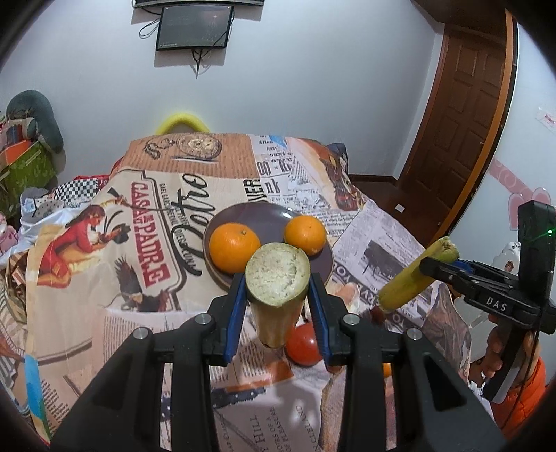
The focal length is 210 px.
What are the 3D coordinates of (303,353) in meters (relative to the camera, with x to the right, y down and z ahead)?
(0.024, 0.129, 0.185)

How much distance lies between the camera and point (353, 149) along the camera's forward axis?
1707 mm

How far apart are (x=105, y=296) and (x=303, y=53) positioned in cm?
149.1

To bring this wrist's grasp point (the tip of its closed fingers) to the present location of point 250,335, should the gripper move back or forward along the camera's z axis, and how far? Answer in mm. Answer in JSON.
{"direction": "forward", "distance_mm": 88}

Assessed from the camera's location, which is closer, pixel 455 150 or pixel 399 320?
pixel 399 320

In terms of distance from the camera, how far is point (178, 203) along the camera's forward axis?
14.93 inches

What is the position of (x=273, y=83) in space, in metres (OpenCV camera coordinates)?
(-0.031, -0.881, 1.128)

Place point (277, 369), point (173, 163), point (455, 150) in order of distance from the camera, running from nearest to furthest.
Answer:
point (277, 369), point (173, 163), point (455, 150)

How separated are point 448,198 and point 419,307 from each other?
1807mm

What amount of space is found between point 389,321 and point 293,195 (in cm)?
32.8

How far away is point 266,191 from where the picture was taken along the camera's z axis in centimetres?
47.3

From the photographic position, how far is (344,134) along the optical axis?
1.569 meters

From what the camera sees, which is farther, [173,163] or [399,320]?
[173,163]

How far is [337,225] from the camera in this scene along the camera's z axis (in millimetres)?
402

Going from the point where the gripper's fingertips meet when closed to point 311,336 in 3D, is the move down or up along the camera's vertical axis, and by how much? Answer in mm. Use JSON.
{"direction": "down", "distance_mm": 79}

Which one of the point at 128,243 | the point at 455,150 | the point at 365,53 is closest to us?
the point at 128,243

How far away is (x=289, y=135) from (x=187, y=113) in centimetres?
71.8

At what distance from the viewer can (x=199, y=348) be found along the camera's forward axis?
0.061 m

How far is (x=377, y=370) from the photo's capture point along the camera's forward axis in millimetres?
48

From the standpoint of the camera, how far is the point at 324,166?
0.554 m

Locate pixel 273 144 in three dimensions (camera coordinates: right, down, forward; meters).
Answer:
(-0.016, -0.238, 0.608)

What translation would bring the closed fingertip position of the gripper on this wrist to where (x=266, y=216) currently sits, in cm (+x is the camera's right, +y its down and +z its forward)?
(-2.1, -4.9, 23.5)

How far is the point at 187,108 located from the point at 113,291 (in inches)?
47.06

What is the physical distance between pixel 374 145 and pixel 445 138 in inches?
28.69

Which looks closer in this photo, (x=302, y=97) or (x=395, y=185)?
(x=302, y=97)

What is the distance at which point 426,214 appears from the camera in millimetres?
1719

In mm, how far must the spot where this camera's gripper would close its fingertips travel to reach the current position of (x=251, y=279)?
35
